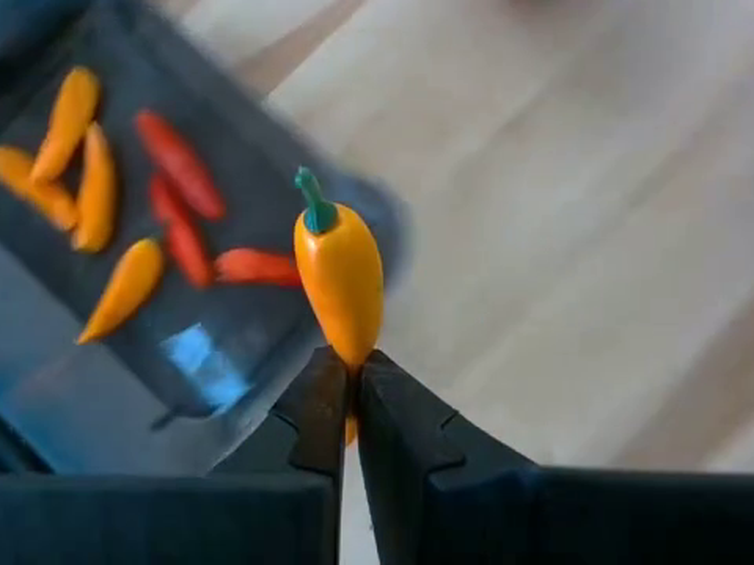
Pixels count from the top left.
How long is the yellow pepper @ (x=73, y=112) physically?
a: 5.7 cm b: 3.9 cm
a

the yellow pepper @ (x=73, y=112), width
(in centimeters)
1.8 cm

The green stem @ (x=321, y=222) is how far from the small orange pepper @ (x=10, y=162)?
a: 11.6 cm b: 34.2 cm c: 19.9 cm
c

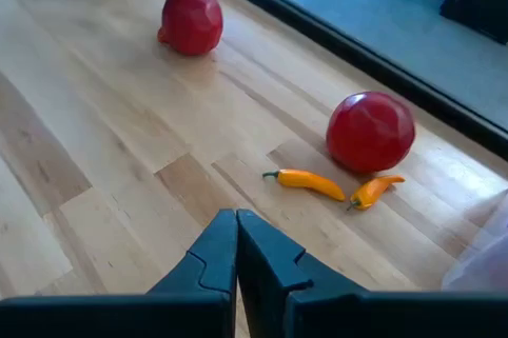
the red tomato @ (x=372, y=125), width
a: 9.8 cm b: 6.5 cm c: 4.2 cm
b

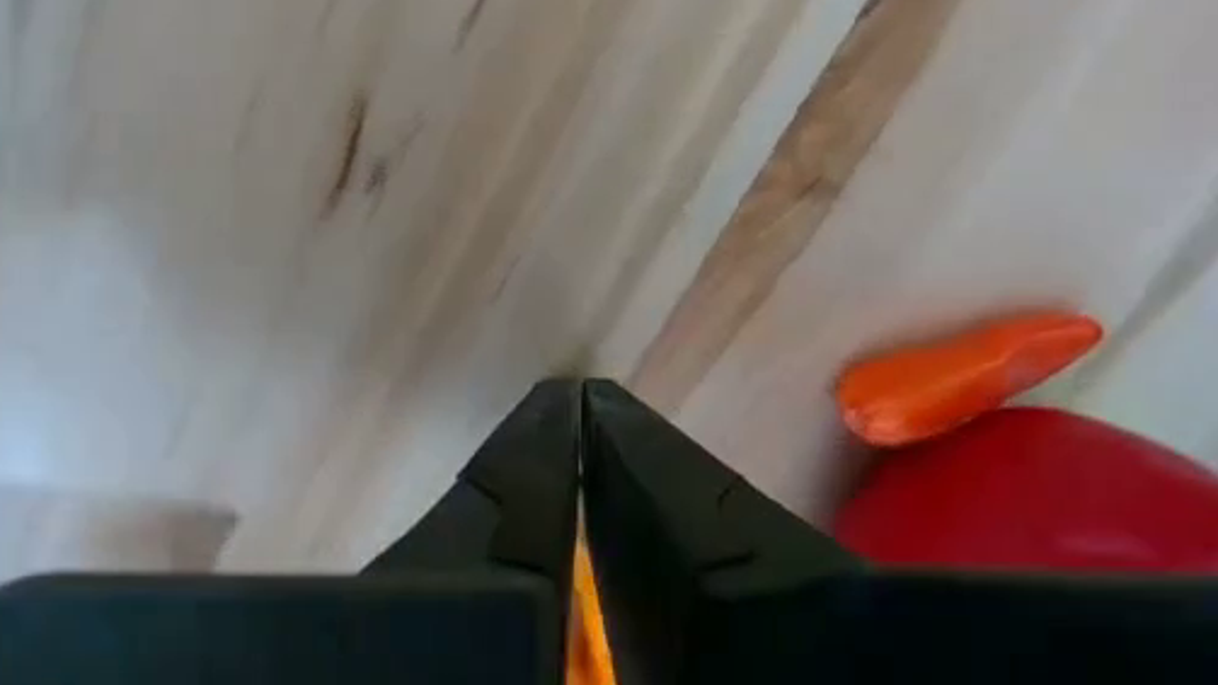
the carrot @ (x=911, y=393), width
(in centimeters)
1.3 cm

